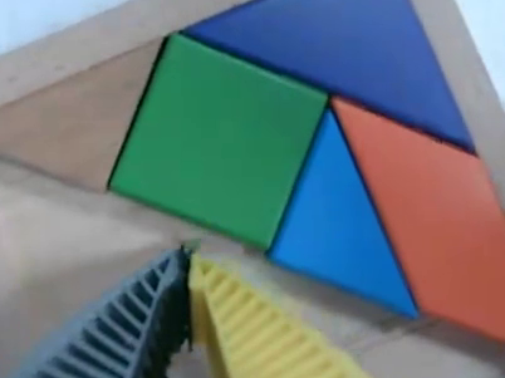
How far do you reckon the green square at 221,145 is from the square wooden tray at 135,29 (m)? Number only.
0.031

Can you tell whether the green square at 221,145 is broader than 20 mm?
Yes

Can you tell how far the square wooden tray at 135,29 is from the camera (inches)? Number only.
4.8

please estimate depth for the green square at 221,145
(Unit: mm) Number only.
119

